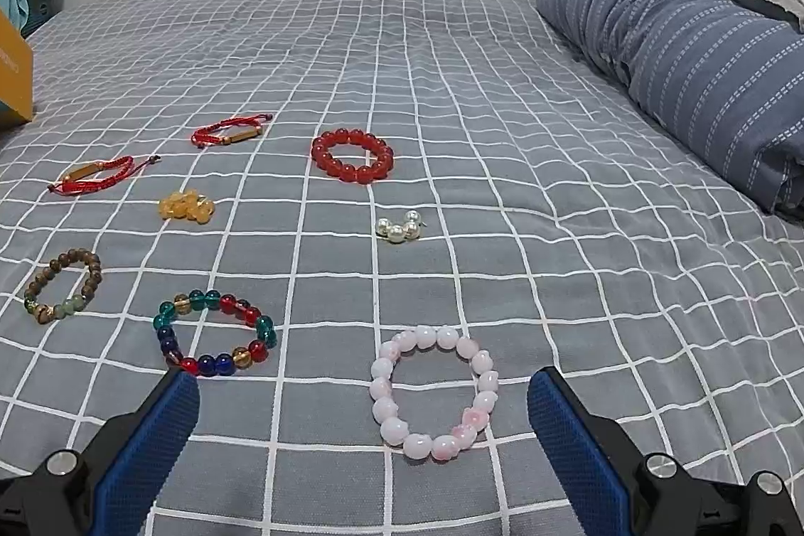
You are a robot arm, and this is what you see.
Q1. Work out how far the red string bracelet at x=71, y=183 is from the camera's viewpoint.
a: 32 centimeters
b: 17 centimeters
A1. a

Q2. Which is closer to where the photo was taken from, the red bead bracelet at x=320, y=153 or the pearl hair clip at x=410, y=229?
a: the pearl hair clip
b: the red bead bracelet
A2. a

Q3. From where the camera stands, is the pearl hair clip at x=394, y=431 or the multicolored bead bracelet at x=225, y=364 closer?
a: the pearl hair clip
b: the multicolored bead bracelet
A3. a

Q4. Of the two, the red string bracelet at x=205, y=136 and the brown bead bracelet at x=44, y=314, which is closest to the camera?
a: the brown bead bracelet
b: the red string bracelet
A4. a

